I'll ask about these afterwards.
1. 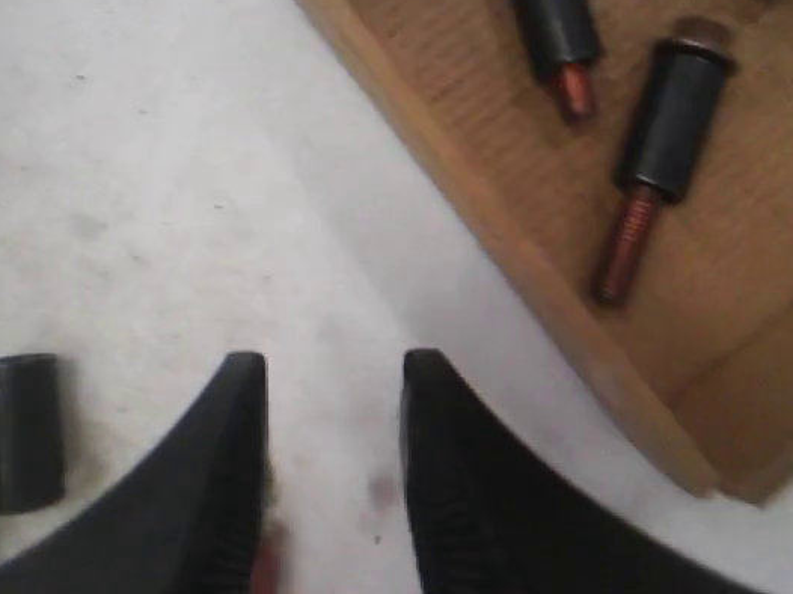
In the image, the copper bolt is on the right.
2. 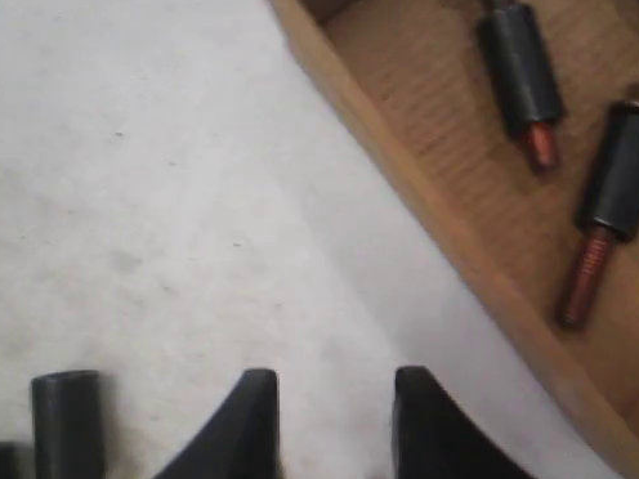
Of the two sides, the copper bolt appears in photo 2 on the right.
